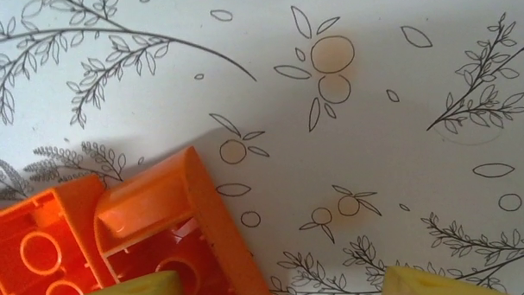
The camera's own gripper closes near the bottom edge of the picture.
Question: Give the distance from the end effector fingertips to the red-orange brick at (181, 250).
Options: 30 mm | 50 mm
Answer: 30 mm

